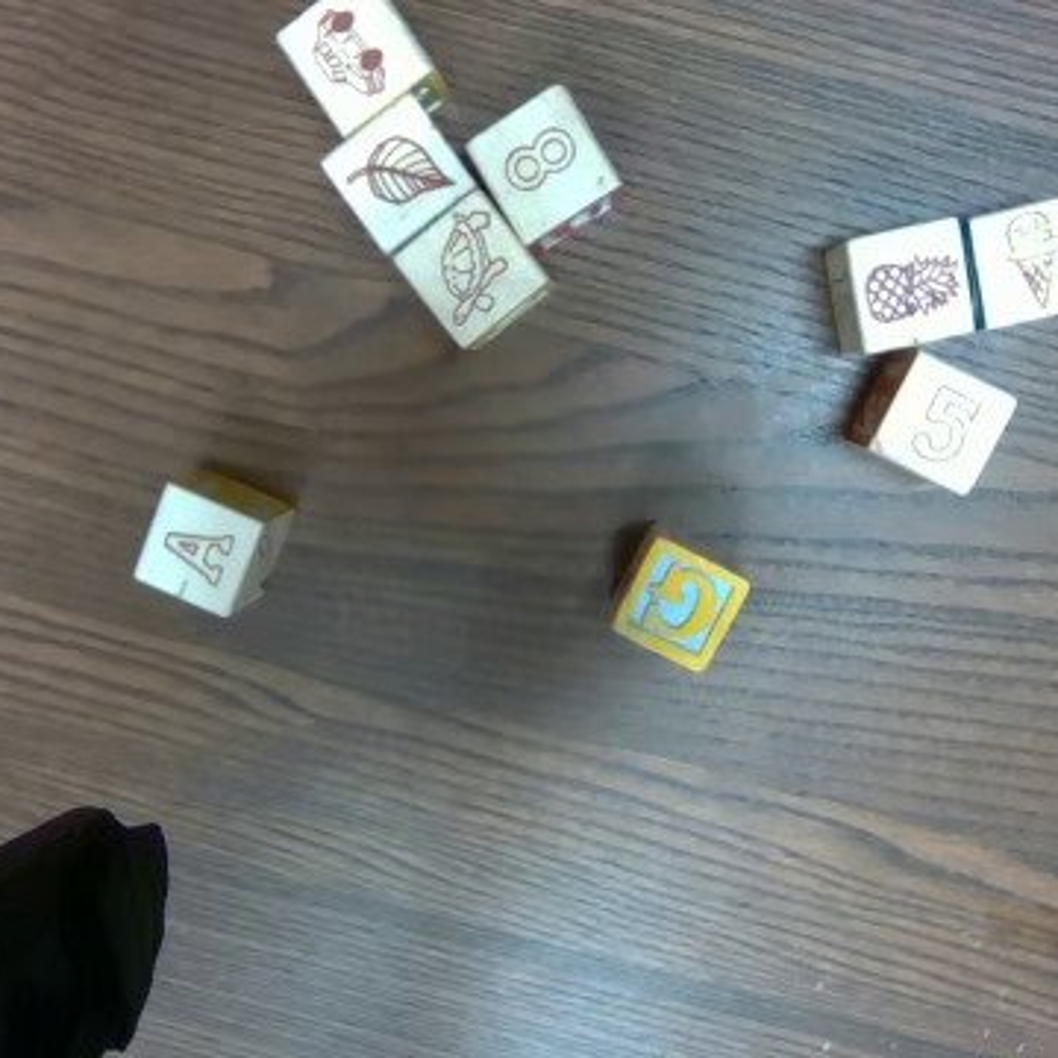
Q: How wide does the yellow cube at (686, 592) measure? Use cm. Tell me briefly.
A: To grasp the yellow cube at (686, 592), the gripper must open about 3.2 cm.
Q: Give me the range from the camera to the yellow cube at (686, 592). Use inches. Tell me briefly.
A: The yellow cube at (686, 592) has a depth from the camera of 10.4 in.
